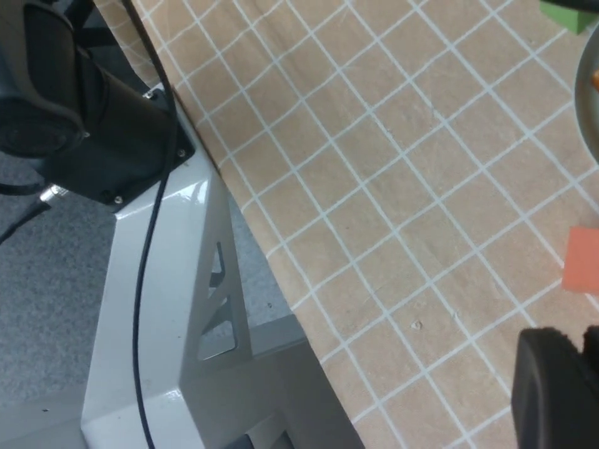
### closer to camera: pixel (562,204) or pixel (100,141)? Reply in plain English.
Pixel (562,204).

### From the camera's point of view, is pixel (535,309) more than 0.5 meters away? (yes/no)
no

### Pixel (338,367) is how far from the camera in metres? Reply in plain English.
Approximately 0.415 meters.

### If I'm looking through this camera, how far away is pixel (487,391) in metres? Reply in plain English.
0.367 meters, roughly.

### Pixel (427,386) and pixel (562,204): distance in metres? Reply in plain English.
~0.156 meters

